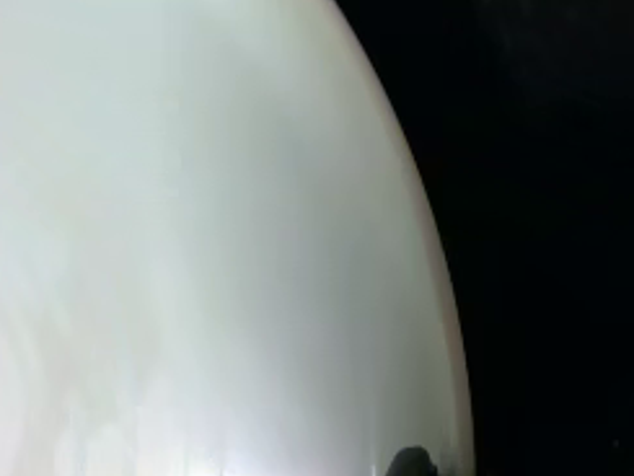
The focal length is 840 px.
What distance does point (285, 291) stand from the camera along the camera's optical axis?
104 millimetres

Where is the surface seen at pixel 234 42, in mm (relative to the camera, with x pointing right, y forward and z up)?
(-10, 104, 24)

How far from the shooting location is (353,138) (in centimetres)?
10.1

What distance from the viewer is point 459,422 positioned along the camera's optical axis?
3.79 inches

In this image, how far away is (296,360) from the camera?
104mm

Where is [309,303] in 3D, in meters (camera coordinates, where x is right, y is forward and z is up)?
(0.000, 0.104, -0.008)

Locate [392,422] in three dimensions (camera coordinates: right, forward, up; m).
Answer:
(0.009, 0.100, -0.022)

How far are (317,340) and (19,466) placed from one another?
0.045 meters

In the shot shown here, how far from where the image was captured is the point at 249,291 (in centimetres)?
10.6

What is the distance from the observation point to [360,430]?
0.335ft

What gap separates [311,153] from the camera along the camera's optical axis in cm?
10.2

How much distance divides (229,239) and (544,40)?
0.046 metres

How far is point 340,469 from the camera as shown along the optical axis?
103mm

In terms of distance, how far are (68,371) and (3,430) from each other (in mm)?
13

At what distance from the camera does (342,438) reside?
0.337ft
